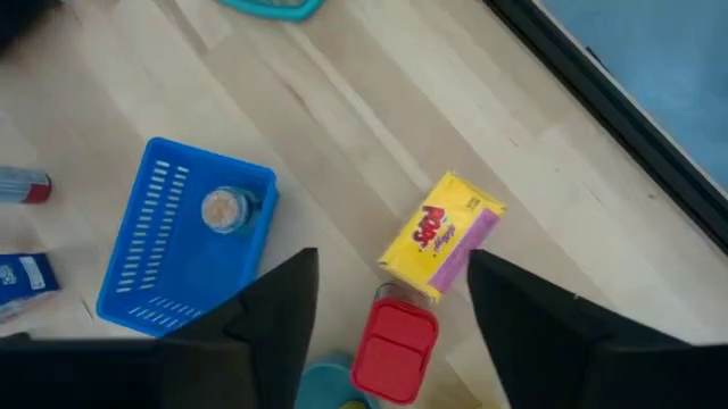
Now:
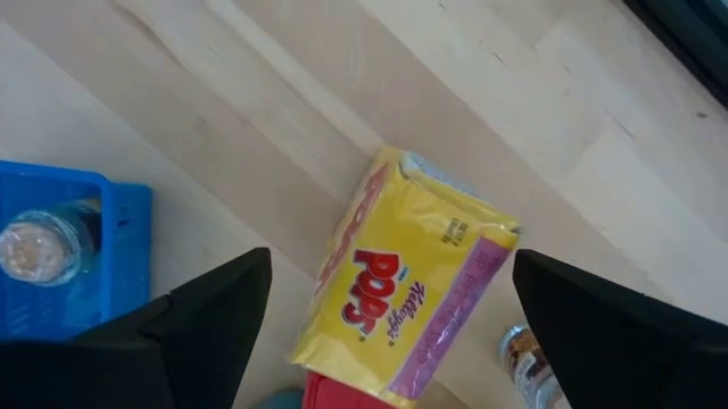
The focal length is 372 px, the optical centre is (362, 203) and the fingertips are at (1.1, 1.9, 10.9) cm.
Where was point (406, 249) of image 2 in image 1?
[449, 207]
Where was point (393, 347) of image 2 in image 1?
[435, 257]
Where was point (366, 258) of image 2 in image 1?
[428, 209]
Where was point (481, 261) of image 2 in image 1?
[484, 220]
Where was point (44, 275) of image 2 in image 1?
[224, 224]
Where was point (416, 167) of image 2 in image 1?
[458, 173]
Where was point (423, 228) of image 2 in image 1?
[458, 199]
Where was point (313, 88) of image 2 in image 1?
[394, 145]
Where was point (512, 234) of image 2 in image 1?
[501, 210]
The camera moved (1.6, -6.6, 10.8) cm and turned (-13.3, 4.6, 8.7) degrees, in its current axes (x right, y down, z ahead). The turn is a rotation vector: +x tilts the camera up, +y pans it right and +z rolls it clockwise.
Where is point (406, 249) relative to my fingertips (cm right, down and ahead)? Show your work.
In image 1: (449, 207)
Lens distortion: small
Corrected for the turn = (449, 207) rotated by (13.3, -4.6, -8.7) degrees = (413, 109)
Parallax in y = 109 - 249 = -140 px
Pixels from centre = 109 - 203 = -94 px
Depth = (focal length × move down - pixels from centre × move ahead) / parallax = (372 × (-6.6) - (-94) × 10.8) / (-140) = (-2455.2 - (-1015.2)) / (-140) = -1440 / (-140) = 10.3 cm
Right of the camera = (x - centre x) × depth / focal length = (406 - 362) × 10.3 / 372 = 1.2 cm
Down from the camera = (y - centre y) × depth / focal length = (249 - 203) × 10.3 / 372 = 1.3 cm
From the fingertips = (right, down, depth) - fingertips = (1.2, 1.3, 10.3) - (1.1, 1.9, 10.9) = (0.1, -0.6, -0.6) cm
Would the fingertips close on that exact spot? yes
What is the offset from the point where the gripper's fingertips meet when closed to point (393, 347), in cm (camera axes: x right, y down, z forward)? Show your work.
In image 1: (435, 257)
Lens distortion: small
Corrected for the turn = (435, 257) rotated by (13.3, -4.6, -8.7) degrees = (405, 161)
Parallax in y = 161 - 347 = -186 px
Pixels from centre = 161 - 203 = -42 px
Depth = (focal length × move down - pixels from centre × move ahead) / parallax = (372 × (-6.6) - (-42) × 10.8) / (-186) = (-2455.2 - (-453.6)) / (-186) = -2001.6 / (-186) = 10.8 cm
Right of the camera = (x - centre x) × depth / focal length = (393 - 362) × 10.8 / 372 = 0.9 cm
Down from the camera = (y - centre y) × depth / focal length = (347 - 203) × 10.8 / 372 = 4.2 cm
From the fingertips = (right, down, depth) - fingertips = (0.9, 4.2, 10.8) - (1.1, 1.9, 10.9) = (-0.2, 2.3, -0.1) cm
Would the fingertips close on that exact spot? no
